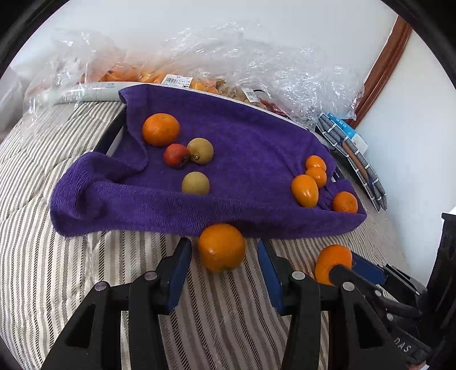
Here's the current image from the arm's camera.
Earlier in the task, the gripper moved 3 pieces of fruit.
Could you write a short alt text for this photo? A black robotic gripper near small fruits scattered on and around a purple cloth on a striped surface.
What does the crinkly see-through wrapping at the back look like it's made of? It looks like thin clear plastic.
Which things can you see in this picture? There are orange and other small round fruits, a purple cloth, clear plastic bags, a striped fabric surface and black gripper parts.
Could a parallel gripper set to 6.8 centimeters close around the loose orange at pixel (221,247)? yes
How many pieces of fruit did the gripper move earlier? 3 pieces of fruit
